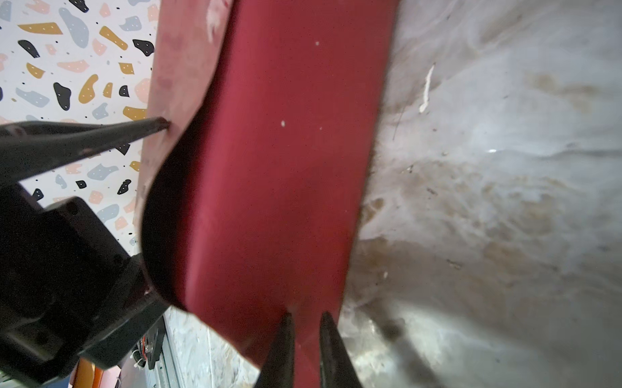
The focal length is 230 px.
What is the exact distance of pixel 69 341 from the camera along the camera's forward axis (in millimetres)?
113

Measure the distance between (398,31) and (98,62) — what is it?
2.231 ft

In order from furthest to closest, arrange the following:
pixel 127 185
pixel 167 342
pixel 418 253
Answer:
pixel 127 185, pixel 167 342, pixel 418 253

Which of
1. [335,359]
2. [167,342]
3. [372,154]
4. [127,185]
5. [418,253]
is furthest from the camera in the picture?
[127,185]

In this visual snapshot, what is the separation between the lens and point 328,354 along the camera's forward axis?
70 millimetres

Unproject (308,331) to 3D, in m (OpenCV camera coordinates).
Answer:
(-0.001, 0.057, 0.099)

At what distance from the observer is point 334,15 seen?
8.0 centimetres

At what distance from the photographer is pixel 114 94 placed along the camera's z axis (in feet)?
1.734

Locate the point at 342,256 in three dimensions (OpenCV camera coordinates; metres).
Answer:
(0.015, 0.028, 0.108)

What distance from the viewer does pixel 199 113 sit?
2.58 inches

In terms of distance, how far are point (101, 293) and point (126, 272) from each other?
0.050 ft

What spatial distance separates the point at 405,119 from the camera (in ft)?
0.338

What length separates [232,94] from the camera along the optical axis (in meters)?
0.063

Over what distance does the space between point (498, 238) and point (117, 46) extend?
747mm

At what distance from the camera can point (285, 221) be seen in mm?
81

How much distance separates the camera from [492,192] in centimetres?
7.8

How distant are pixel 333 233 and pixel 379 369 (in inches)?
2.30

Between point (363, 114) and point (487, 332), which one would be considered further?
point (363, 114)

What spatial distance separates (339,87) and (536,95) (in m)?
0.063

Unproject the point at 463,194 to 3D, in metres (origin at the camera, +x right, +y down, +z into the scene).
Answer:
(0.056, 0.000, 0.084)

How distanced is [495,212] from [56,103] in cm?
75.5

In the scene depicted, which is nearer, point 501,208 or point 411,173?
point 501,208

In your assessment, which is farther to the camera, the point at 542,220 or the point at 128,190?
the point at 128,190
